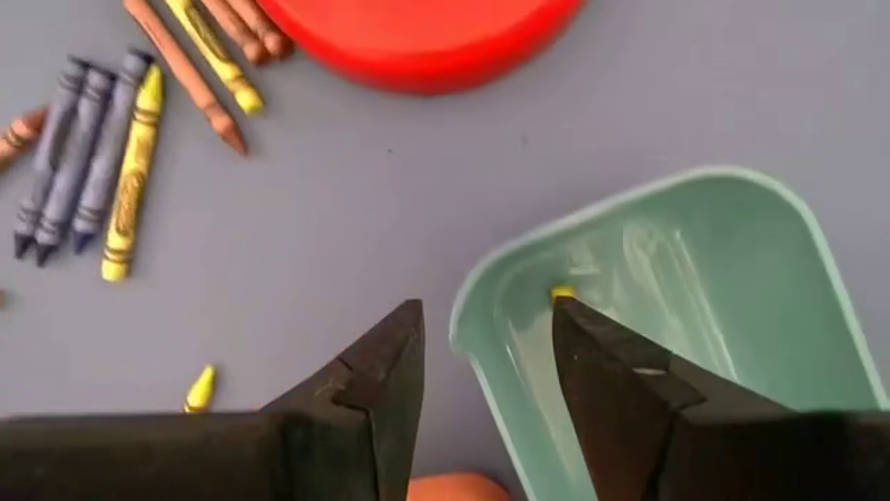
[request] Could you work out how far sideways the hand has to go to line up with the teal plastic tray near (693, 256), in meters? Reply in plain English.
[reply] The horizontal offset in the image from the tool tip to the teal plastic tray near (693, 256) is 0.083 m to the right.
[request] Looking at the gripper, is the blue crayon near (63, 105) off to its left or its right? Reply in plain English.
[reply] Horizontally, the blue crayon near (63, 105) is offset from the gripper to the left.
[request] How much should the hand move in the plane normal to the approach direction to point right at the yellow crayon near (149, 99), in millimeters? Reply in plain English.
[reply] The alignment correction needed for the yellow crayon near (149, 99) in gripper coordinates is 132 mm to the left and 50 mm up.
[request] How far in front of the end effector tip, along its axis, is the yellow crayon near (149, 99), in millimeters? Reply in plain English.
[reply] The gripper's remaining advance to be level with the yellow crayon near (149, 99) is 99 mm.
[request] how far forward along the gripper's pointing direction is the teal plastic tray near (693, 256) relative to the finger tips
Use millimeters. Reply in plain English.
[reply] The teal plastic tray near (693, 256) lies ahead of the gripper tips, along the gripper axis, by 63 mm.
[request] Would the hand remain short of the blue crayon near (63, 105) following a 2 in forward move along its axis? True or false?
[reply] True
